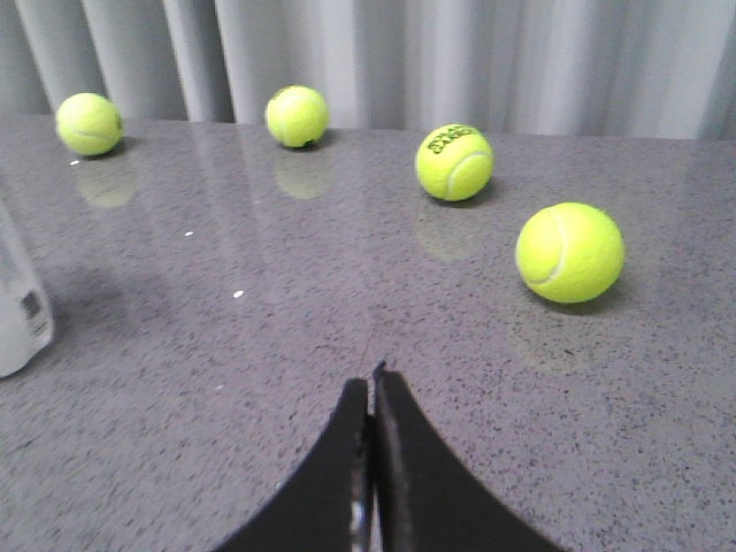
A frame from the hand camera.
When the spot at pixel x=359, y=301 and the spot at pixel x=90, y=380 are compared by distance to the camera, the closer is the spot at pixel x=90, y=380.
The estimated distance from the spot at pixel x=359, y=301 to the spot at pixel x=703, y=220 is 0.290 meters.
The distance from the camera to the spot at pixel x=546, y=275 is 0.356 meters.
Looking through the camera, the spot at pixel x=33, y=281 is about 0.343 meters away.
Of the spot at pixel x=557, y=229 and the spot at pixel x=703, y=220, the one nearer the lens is the spot at pixel x=557, y=229.
